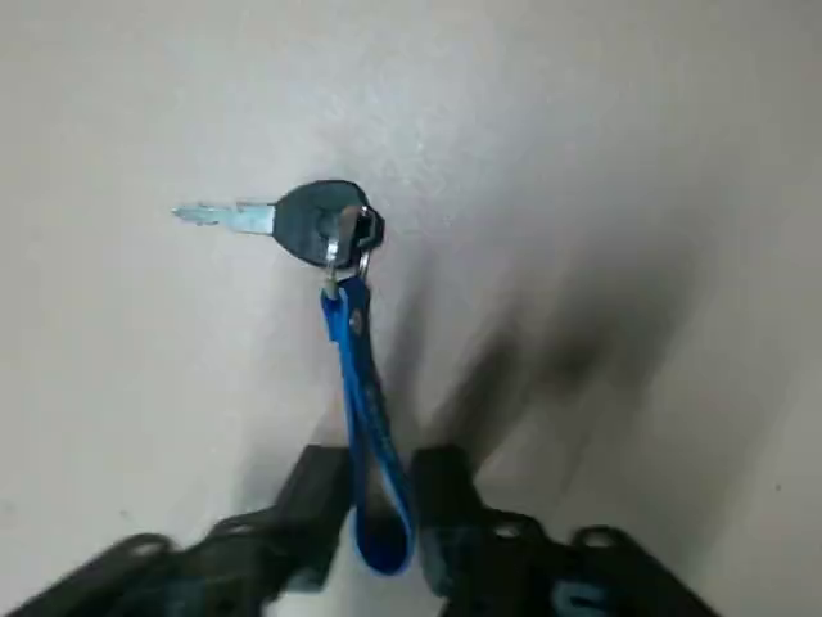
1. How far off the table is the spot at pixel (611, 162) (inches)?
0.0 inches
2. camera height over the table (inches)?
6.3 inches
